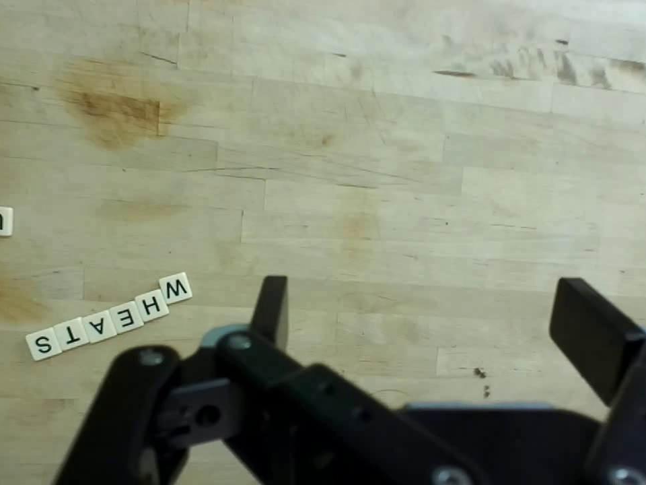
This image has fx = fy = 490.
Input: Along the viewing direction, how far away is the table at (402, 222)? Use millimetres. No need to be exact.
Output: About 373 mm from the camera.
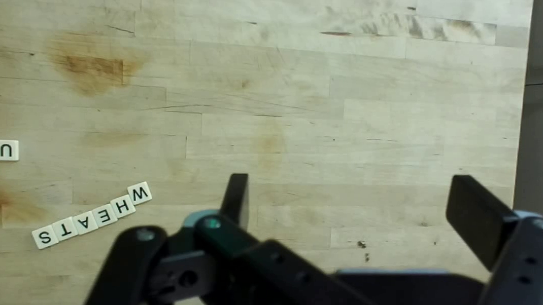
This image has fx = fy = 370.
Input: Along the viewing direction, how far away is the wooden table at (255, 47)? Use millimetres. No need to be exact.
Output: About 377 mm from the camera.
